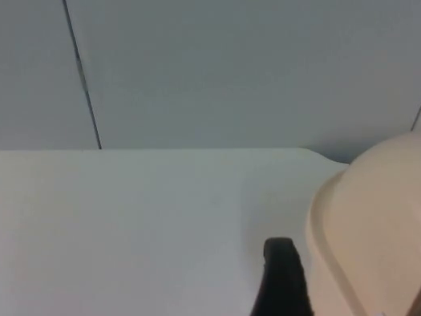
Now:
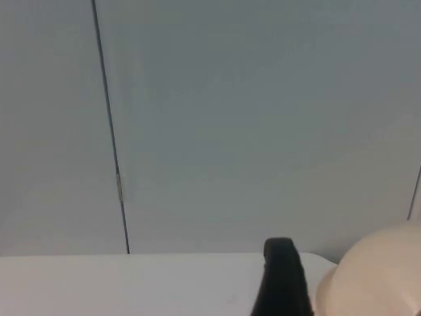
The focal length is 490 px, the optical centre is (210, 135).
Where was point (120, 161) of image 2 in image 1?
[79, 44]
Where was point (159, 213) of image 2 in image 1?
[132, 105]
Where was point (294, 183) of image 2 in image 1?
[291, 71]
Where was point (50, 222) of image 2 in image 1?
[3, 114]
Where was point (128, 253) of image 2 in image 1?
[99, 149]
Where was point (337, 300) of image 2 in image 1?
[338, 217]
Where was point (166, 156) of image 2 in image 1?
[135, 38]
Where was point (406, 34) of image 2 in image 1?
out of view
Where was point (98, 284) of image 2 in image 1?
[65, 183]
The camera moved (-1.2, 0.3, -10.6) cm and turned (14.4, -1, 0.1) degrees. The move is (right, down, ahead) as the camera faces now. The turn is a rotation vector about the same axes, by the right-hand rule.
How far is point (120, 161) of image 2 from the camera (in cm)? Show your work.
Same point in image 1: (79, 44)
Lens distortion: small
With the camera's turn undone = (79, 44) rotated by (-14.4, 1, -0.1) degrees = (90, 169)
Disparity in x = 90 - 120 = -30 px
Pixels from centre = 90 - 210 = -120 px
Depth = (focal length * move right - pixels from centre * move ahead) / disparity = (490 * (-1.2) - (-120) * (-10.6)) / (-30) = (-588 - 1272) / (-30) = -1860 / (-30) = 62.0 cm
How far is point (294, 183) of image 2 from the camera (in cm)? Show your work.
Same point in image 1: (291, 71)
Lens distortion: small
With the camera's turn undone = (291, 71) rotated by (-14.4, 1, -0.1) degrees = (300, 195)
Disparity in y = 195 - 183 = 12 px
Pixels from centre = 195 - 135 = 60 px
Depth = (focal length * move down - pixels from centre * move ahead) / disparity = (490 * 0.3 - 60 * (-10.6)) / 12 = (147 - (-636)) / 12 = 783 / 12 = 65.2 cm
